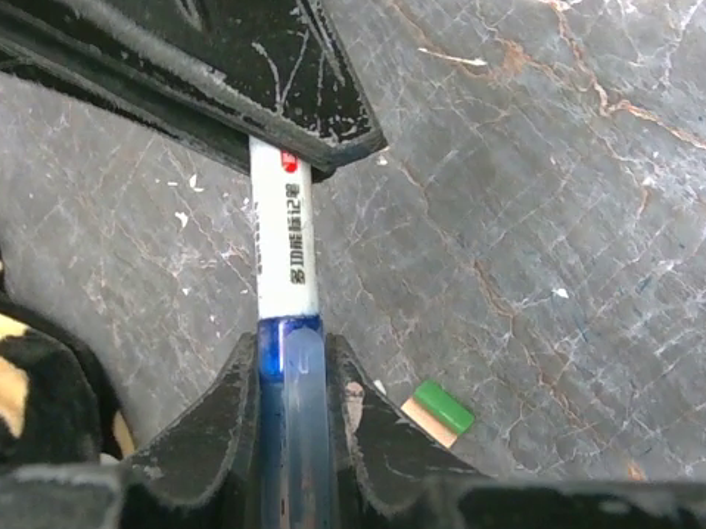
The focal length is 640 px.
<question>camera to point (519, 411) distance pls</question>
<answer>30.7 centimetres.</answer>
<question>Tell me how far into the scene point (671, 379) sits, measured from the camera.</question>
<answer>27.4 centimetres.</answer>
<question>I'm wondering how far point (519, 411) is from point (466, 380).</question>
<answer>2.8 centimetres.</answer>
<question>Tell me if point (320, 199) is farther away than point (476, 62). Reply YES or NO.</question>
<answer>YES.</answer>
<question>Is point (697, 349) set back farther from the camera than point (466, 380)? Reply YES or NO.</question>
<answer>NO.</answer>
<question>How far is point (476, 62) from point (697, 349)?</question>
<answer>15.4 centimetres.</answer>
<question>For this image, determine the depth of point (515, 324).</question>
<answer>30.2 centimetres.</answer>
